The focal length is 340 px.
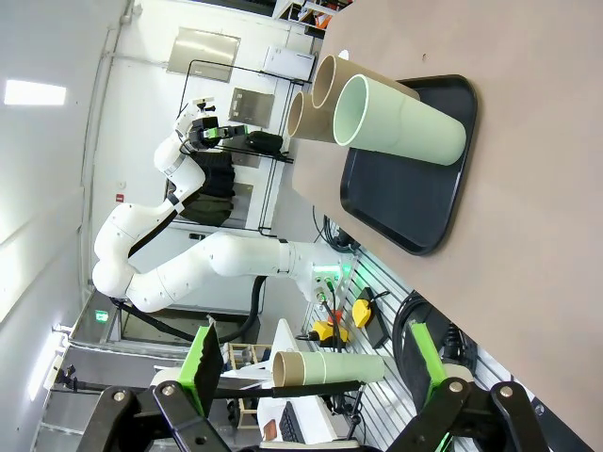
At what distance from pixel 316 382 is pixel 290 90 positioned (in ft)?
13.517

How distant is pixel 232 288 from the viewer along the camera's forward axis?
465.6cm

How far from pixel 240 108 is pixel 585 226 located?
428.7 cm

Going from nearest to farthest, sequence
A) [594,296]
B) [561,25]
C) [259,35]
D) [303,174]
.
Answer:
[594,296] < [561,25] < [303,174] < [259,35]

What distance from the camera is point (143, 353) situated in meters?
3.654

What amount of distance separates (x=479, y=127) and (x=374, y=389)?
0.642 metres

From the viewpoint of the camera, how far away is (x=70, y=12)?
2230mm

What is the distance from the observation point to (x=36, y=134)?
7.652 ft

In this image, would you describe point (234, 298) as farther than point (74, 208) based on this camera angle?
Yes

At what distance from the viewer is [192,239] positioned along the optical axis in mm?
4347

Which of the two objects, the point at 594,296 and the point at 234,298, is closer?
the point at 594,296

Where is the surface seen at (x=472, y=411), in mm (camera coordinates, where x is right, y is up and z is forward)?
(50, -53, 84)

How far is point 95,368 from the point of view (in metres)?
3.221

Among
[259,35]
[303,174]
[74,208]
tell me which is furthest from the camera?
[259,35]

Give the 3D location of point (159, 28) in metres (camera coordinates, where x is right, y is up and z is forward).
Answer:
(-1.845, 2.653, 3.596)

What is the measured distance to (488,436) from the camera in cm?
8.1

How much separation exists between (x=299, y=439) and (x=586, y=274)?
38.96 inches

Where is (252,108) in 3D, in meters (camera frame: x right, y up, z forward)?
(-0.630, 1.592, 4.126)

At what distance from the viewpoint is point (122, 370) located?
3.326 m

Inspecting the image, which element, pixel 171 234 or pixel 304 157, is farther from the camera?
pixel 171 234

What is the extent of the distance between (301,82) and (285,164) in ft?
3.587

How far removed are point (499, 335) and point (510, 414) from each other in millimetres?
298

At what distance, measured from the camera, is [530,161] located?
30.7cm
